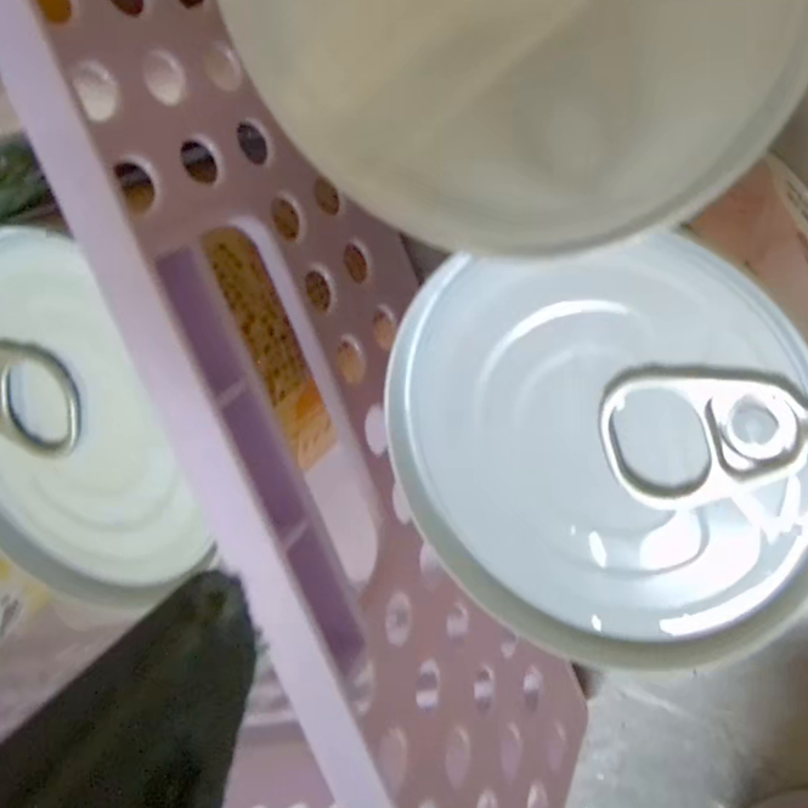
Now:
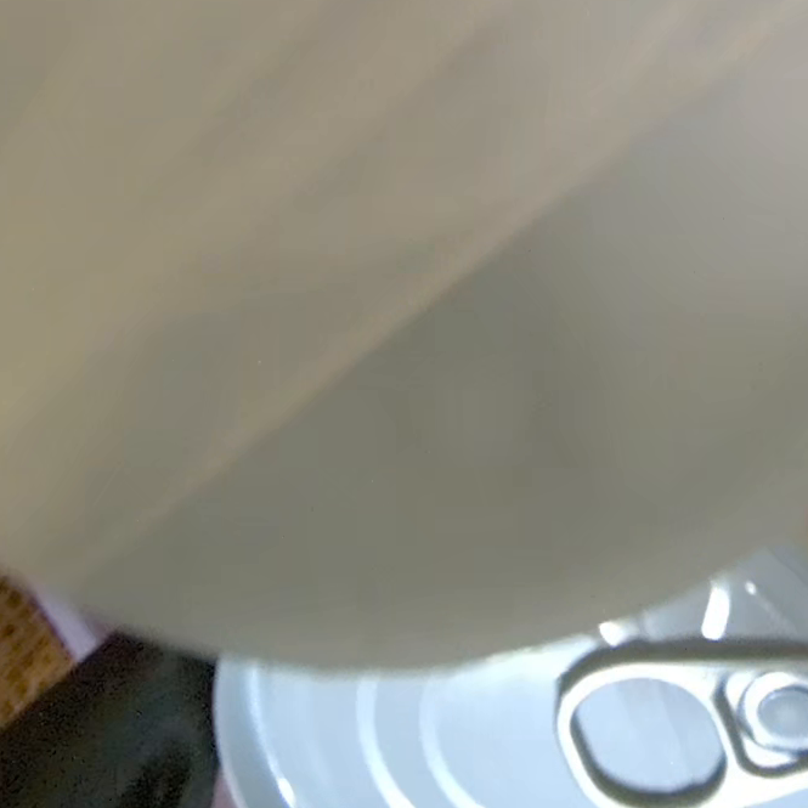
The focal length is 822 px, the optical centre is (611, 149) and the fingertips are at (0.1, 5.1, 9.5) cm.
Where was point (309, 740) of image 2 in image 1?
[440, 386]
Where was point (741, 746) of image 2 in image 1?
[721, 452]
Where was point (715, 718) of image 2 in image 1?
[705, 429]
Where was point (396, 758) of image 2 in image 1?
[491, 424]
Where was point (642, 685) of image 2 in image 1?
[658, 397]
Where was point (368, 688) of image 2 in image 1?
[495, 353]
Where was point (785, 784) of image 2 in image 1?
[748, 483]
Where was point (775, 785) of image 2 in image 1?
[741, 484]
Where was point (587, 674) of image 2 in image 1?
[623, 384]
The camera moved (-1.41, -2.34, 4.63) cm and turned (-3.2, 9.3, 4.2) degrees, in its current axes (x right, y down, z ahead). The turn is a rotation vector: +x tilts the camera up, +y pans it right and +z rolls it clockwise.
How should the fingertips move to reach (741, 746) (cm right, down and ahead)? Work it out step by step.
Same point in image 1: (721, 452)
Lens distortion: small
With the camera's turn undone = (721, 452) rotated by (3.2, -9.3, -4.2) degrees = (606, 394)
Parallax in y = 394 - 746 = -352 px
Pixels from centre = 394 - 149 = 245 px
Depth = (focal length × move down - pixels from centre × move ahead) / parallax = (822 × (-2.34) - 245 × 4.63) / (-352) = (-1923.48 - 1134.35) / (-352) = -3057.83 / (-352) = 8.7 cm
Right of the camera ≈ 1.4 cm
Down from the camera ≈ 5.9 cm
From the fingertips = (right, down, depth) - fingertips = (1.4, 5.9, 8.7) - (0.1, 5.1, 9.5) = (1.3, 0.8, -0.8) cm
Between the fingers? yes
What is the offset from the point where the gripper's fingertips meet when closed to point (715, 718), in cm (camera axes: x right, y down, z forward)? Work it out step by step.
Same point in image 1: (705, 429)
Lens distortion: small
With the camera's turn undone = (705, 429) rotated by (3.2, -9.3, -4.2) degrees = (589, 374)
Parallax in y = 374 - 718 = -344 px
Pixels from centre = 374 - 149 = 225 px
Depth = (focal length × move down - pixels from centre × move ahead) / parallax = (822 × (-2.34) - 225 × 4.63) / (-344) = (-1923.48 - 1041.75) / (-344) = -2965.23 / (-344) = 8.6 cm
Right of the camera ≈ 1.1 cm
Down from the camera ≈ 5.6 cm
From the fingertips = (right, down, depth) - fingertips = (1.1, 5.6, 8.6) - (0.1, 5.1, 9.5) = (1.0, 0.5, -0.9) cm
Between the fingers? yes
